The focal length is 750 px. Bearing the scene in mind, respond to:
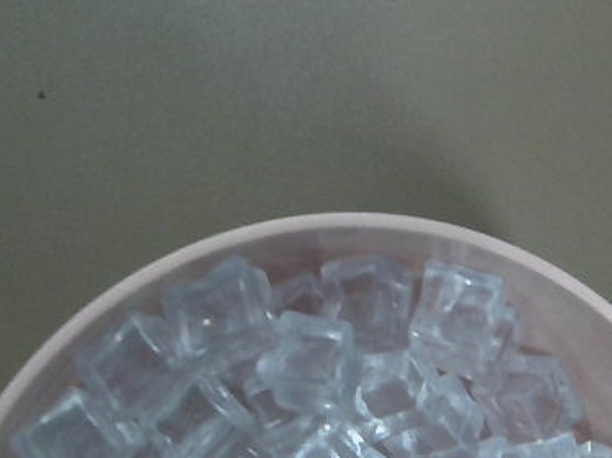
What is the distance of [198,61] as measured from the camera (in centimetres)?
27.6

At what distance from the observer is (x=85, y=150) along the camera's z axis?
274 millimetres

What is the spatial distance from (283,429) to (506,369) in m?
0.067

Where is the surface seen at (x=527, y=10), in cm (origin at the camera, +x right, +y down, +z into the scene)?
(8.3, -8.2, 28.1)

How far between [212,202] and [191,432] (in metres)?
0.096

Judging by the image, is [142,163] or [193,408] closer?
[193,408]

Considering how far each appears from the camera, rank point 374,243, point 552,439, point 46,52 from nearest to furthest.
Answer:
point 374,243
point 552,439
point 46,52

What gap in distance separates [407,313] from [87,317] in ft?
0.282

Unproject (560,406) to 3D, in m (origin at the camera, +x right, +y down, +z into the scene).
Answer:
(0.076, 0.053, 0.223)

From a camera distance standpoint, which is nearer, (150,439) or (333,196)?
(150,439)

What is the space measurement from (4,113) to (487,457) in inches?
7.90

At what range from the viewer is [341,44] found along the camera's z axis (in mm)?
278

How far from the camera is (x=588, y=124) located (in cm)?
28.1

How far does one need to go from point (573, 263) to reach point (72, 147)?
0.619 ft

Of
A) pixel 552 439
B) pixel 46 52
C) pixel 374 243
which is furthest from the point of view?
pixel 46 52

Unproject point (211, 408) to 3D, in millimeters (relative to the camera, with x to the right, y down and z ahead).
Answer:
(-25, 48, 203)

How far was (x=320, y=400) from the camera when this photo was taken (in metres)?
0.208

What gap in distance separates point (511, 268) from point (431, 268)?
0.024m

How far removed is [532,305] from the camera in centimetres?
20.0

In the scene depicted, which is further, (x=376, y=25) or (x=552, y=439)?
(x=376, y=25)

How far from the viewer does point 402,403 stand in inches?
8.46

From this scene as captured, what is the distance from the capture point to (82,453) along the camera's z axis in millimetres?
187

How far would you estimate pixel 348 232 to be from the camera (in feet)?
0.599
